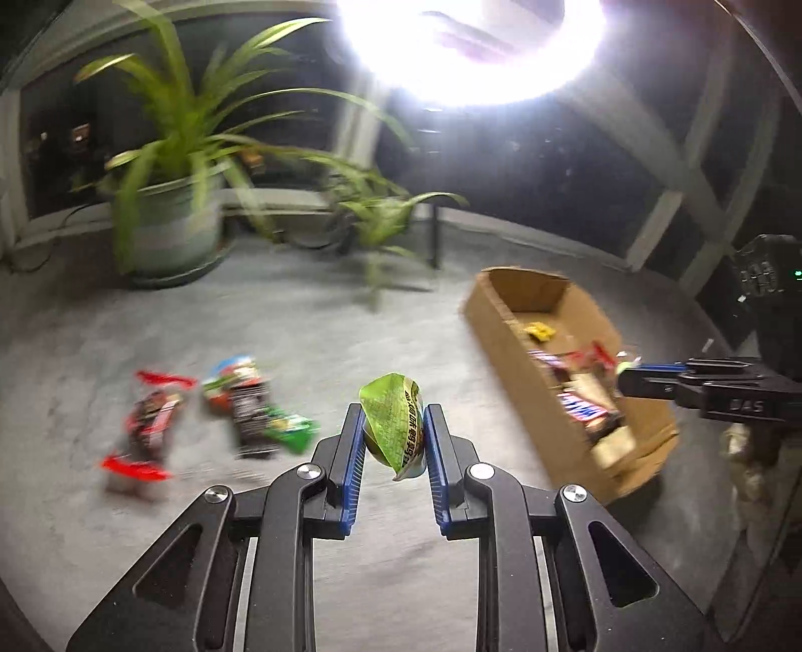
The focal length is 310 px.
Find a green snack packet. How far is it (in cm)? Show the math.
Position in the image: (393, 423)
Edges: (365, 430), (422, 423)
Span in the image = √((422 − 365)² + (430 − 423)²) = 57 px
Physical span ≈ 2.0 cm
Depth = focal length × physical span / span in the image = 310 × 2.0 / 57 = 10.9 cm
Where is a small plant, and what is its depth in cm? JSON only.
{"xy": [381, 221], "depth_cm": 30.2}
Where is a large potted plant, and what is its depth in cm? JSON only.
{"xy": [165, 221], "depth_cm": 21.4}
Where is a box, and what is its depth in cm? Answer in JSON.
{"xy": [495, 321], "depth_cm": 28.2}
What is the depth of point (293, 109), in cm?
33.2
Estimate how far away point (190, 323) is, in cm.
24.1
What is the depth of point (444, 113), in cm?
39.5
